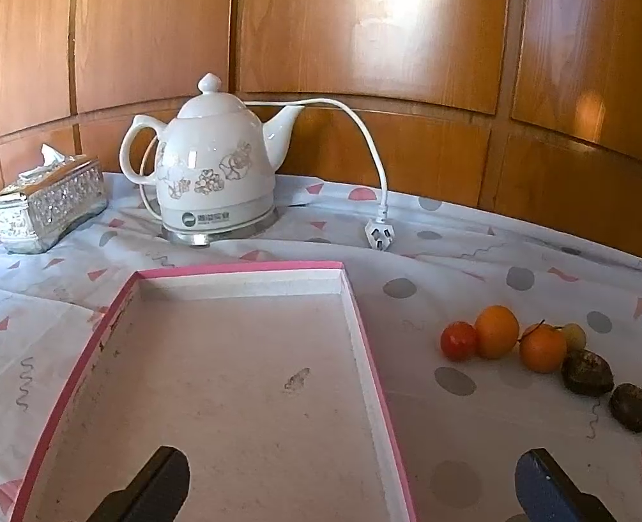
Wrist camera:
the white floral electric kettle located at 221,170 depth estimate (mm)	409
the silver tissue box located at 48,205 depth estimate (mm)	454
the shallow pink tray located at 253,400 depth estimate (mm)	224
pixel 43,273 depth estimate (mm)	395
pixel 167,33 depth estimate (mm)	525
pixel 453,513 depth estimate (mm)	155
